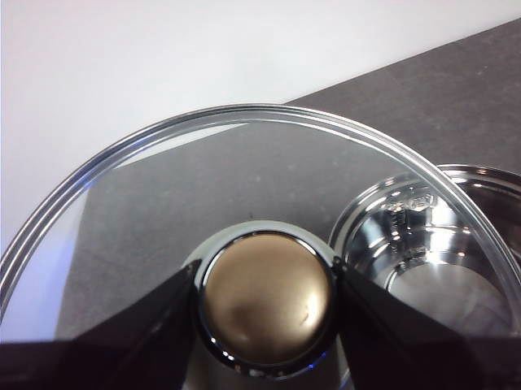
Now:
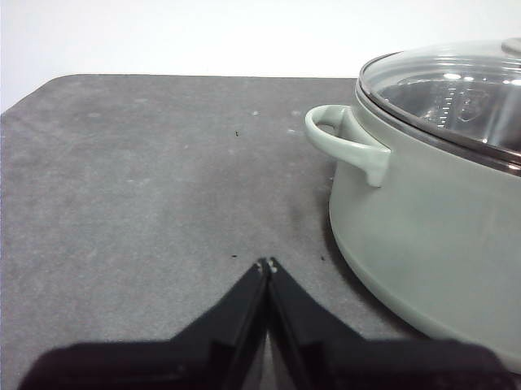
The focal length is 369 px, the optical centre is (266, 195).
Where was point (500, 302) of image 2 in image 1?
out of view
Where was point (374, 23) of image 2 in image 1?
[340, 49]
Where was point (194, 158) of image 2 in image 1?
hidden
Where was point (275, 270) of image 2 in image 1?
on the gripper
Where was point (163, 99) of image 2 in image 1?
[187, 191]
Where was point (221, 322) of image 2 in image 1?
on the gripper
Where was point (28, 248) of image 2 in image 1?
out of view
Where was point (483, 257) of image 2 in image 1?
out of view
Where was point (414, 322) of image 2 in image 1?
out of view
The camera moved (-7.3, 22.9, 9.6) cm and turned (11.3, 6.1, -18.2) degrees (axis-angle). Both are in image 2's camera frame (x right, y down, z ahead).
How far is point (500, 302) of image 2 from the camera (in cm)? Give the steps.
Same point in image 1: out of view, so can't triangulate
Estimated depth ≈ 18.4 cm
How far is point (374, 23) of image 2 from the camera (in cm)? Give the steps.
Same point in image 1: (340, 49)
Lens distortion: small
Without the rotation = (340, 49) rotated by (-11.3, -6.1, 18.2) degrees = (326, 151)
Shift in y = 151 - 23 = 128 px
Pixels from centre = 151 - 195 = -44 px
Depth = (focal length · move down - pixels from centre · move ahead) / shift = (369 · 22.9 - (-44) · 9.6) / 128 = (8450.1 - (-422.4)) / 128 = 8872.5 / 128 = 69.3 cm
